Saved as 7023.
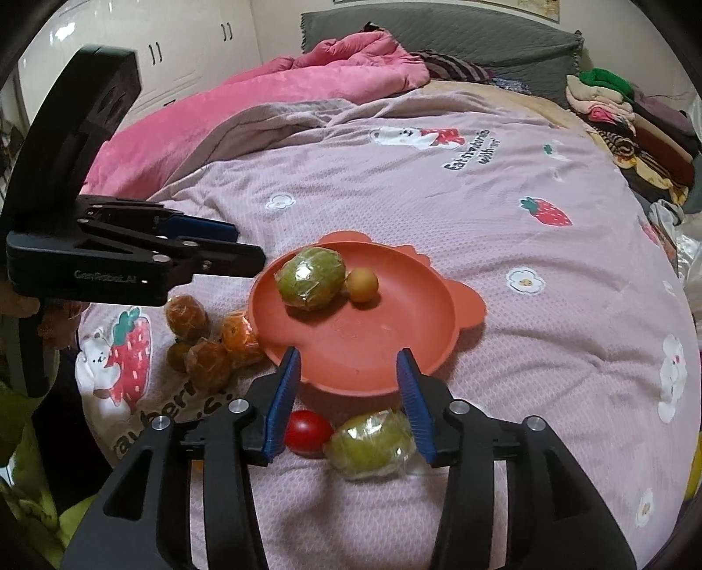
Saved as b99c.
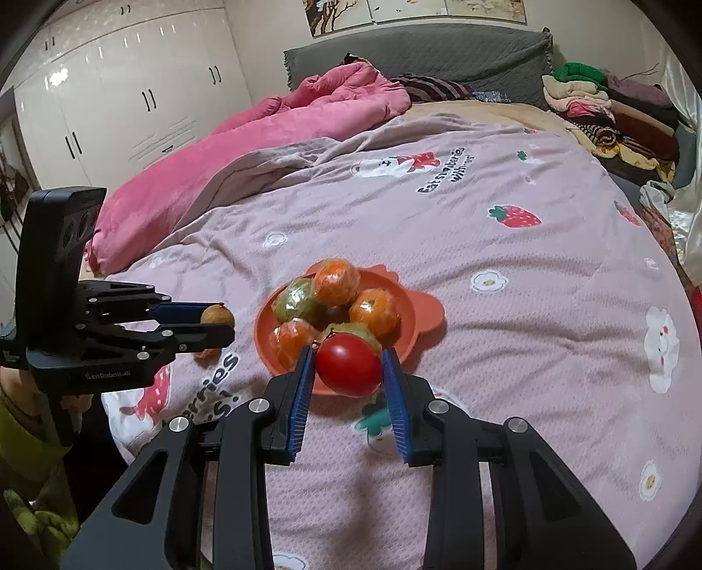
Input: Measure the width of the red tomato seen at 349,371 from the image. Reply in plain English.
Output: The width of the red tomato seen at 349,371 is 3.2 centimeters.
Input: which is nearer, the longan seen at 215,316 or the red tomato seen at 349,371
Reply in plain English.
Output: In the comparison between the longan seen at 215,316 and the red tomato seen at 349,371, the closer to the camera is the red tomato.
